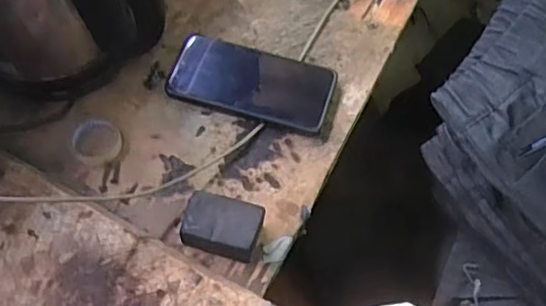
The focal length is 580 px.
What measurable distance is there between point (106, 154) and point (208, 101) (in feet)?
0.37

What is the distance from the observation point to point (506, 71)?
55.7 centimetres

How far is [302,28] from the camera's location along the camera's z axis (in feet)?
2.05

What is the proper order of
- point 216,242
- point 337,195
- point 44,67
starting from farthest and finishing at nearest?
point 337,195, point 44,67, point 216,242

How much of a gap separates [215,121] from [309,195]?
0.12 meters

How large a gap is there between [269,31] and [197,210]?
22.9 cm

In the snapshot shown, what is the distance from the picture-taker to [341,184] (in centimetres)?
100.9

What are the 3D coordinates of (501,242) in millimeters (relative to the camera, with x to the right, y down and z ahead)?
(243, 95, 617)

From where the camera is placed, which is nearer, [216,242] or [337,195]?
[216,242]

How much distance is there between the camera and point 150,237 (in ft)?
1.66

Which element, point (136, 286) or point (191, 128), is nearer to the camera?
point (136, 286)

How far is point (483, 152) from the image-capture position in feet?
1.80

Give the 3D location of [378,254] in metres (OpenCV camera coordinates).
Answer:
(0.178, 0.170, 0.974)

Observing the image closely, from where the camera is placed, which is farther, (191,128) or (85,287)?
(191,128)

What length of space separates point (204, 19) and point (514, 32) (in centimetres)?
31.6

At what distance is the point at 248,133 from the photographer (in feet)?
1.86

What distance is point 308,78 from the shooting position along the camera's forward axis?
1.902 ft

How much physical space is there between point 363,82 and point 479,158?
13.7cm

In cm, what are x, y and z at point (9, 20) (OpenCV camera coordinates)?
(-22.4, -11.3, 49.4)

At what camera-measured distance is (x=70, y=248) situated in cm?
49.7

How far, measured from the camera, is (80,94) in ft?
1.87

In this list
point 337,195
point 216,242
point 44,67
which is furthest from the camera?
point 337,195

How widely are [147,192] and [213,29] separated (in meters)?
0.19
